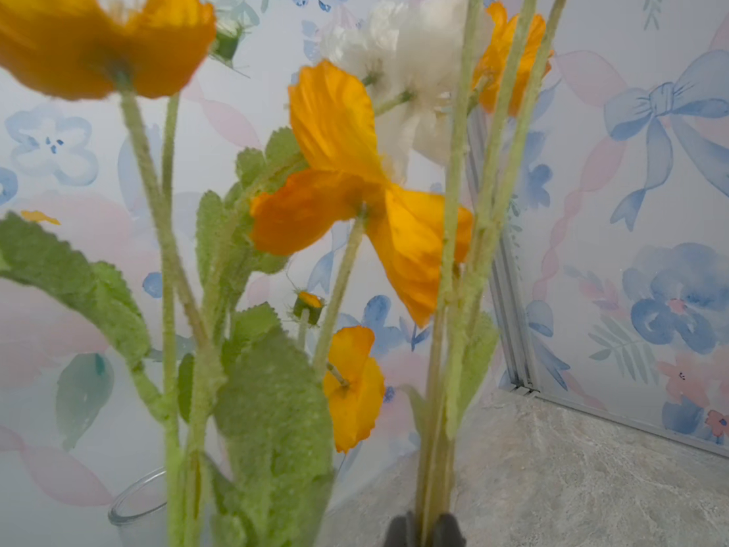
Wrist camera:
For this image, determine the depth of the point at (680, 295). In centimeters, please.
Approx. 50.3 cm
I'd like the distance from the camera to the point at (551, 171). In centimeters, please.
Approx. 61.1 cm
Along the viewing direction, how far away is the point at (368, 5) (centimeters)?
Approx. 62.7 cm
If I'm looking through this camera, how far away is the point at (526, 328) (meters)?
Approx. 0.740 m
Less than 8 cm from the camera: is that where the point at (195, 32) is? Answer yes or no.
No
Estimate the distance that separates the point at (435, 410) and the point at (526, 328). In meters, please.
Approx. 0.701 m
